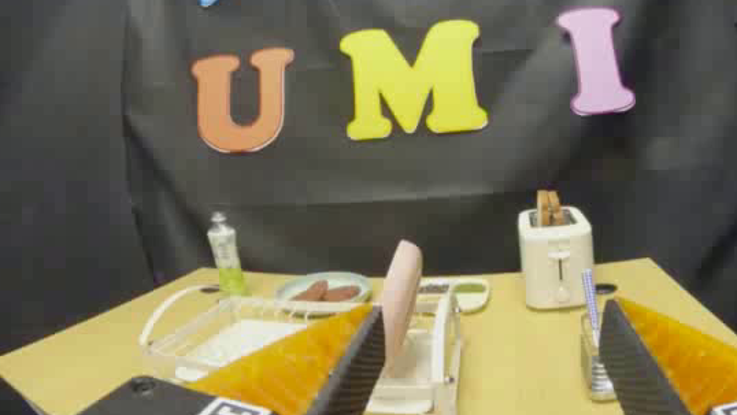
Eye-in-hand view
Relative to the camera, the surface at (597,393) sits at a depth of 41.2 centimeters.
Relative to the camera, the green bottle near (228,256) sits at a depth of 92.2 centimeters.
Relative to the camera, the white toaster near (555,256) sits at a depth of 67.6 centimeters.
